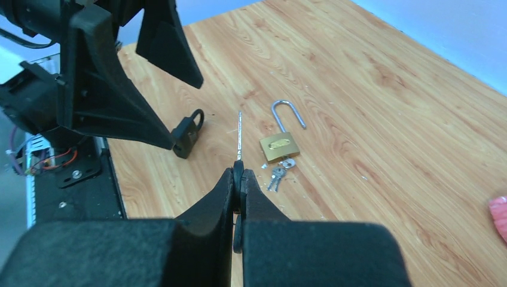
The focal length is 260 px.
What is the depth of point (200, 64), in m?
0.588
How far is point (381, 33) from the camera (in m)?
0.627
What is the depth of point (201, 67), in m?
0.584
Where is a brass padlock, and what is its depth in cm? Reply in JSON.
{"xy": [278, 146], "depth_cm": 43.0}
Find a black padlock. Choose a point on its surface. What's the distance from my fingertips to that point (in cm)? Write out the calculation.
Where the fingertips would meet: at (240, 176), depth ≈ 14.9 cm
Black padlock: at (185, 133), depth ≈ 41.2 cm
Forward = object depth - fingertip depth = 41.2 - 14.9 = 26.3 cm
Right of the fingertips ≈ -9.9 cm
Down from the fingertips ≈ -3.4 cm
Distance = √(forward² + right² + down²) = √(26.3² + (-9.9)² + (-3.4)²) = 28.3 cm
